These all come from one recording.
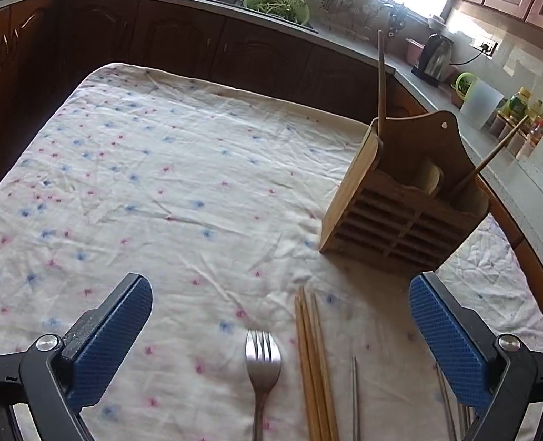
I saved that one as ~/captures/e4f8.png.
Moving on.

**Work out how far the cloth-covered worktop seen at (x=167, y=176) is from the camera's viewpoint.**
14.1 inches.

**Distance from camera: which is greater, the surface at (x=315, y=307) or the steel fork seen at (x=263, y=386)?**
The surface at (x=315, y=307).

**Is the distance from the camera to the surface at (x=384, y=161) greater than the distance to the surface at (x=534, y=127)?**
No.

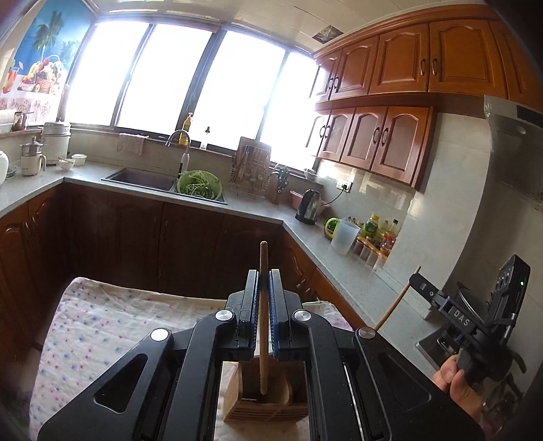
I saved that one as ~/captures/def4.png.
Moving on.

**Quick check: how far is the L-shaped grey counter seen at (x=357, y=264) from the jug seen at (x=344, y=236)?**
6.6 inches.

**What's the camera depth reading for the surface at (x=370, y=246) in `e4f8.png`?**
13.5 inches.

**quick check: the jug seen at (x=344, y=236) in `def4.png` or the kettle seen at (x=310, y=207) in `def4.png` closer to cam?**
The jug.

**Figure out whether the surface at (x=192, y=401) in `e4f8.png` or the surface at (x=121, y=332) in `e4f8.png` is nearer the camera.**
The surface at (x=121, y=332) in `e4f8.png`.

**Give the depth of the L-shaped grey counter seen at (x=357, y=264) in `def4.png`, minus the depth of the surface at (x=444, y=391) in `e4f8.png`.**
27.2 inches.

